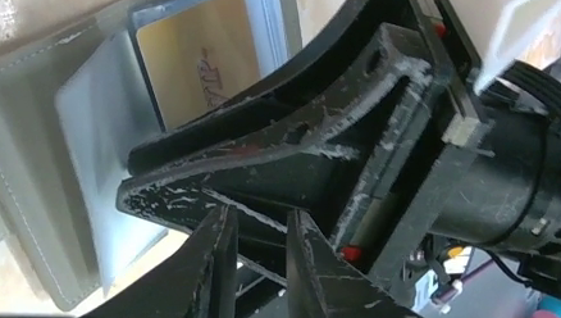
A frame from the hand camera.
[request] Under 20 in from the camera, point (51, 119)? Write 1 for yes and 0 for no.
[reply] 1
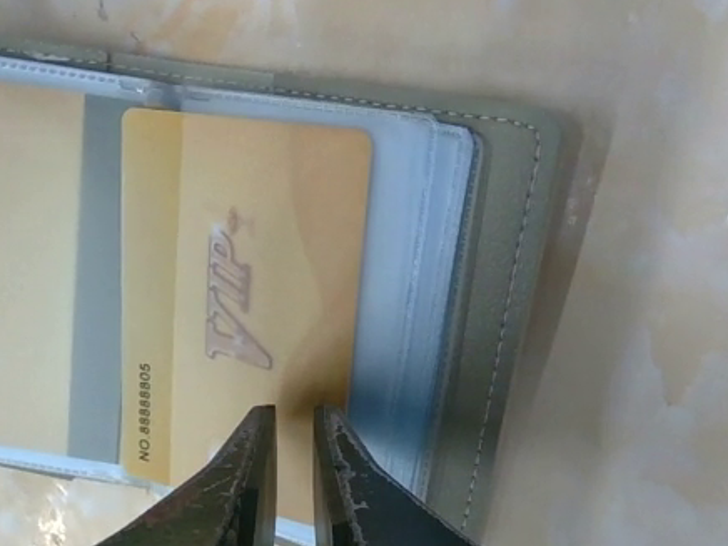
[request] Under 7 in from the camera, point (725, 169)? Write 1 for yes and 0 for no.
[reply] 1
